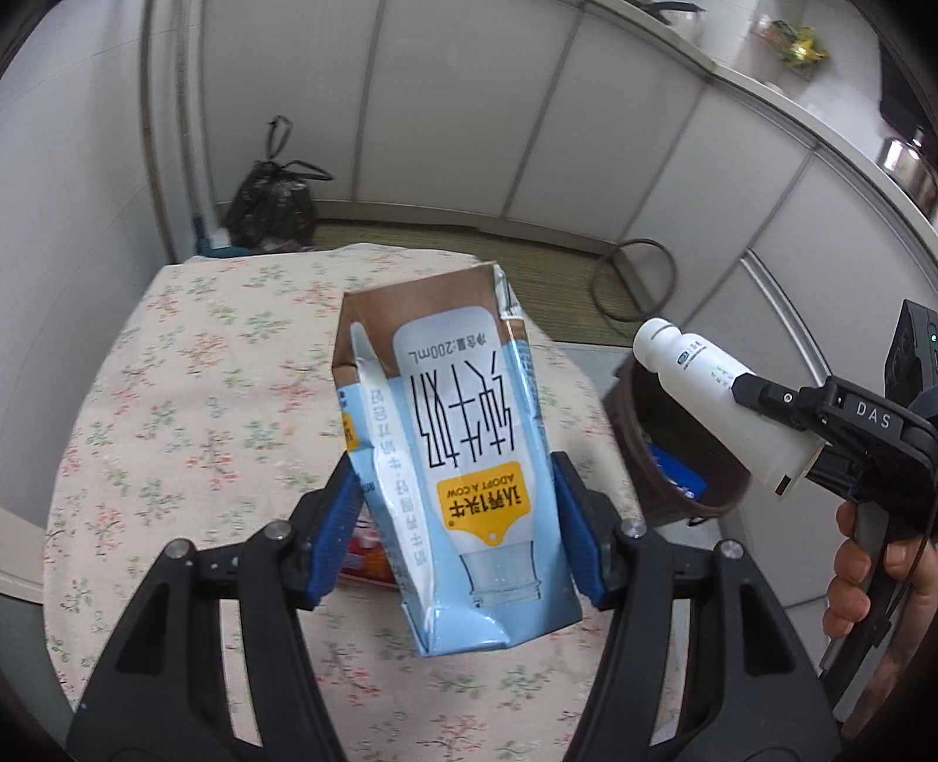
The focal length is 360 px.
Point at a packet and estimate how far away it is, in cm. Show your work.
Position in the image: (431, 361)
Edges: (361, 482), (547, 445)
Size in the image = sqrt((547 - 361)^2 + (482 - 445)^2) = 190 px
Physical size: about 5.1 cm
Distance from the camera = focal length * physical size / size in the image = 360 * 5.1 / 190 = 9.7 cm
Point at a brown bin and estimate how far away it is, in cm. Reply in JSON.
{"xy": [626, 405], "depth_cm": 36.9}
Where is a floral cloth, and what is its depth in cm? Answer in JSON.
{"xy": [206, 424], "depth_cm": 27.8}
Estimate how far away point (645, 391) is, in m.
0.528
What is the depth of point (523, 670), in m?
0.219
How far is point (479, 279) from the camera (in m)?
0.100
